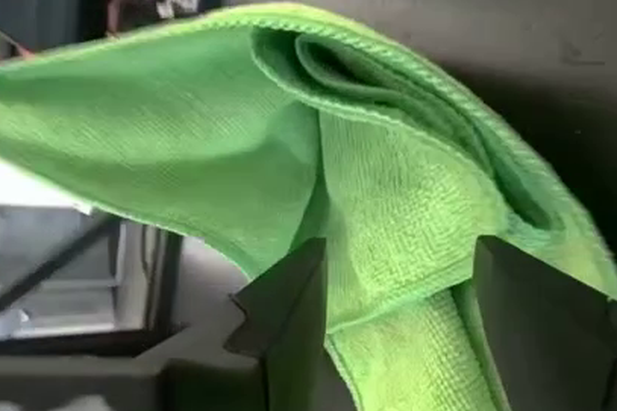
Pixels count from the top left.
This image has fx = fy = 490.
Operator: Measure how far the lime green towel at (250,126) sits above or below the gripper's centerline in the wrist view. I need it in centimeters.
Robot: up: 1.1
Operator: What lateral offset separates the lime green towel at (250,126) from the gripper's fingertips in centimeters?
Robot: left: 4.6
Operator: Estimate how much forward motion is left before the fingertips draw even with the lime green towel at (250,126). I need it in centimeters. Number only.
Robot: 6.9
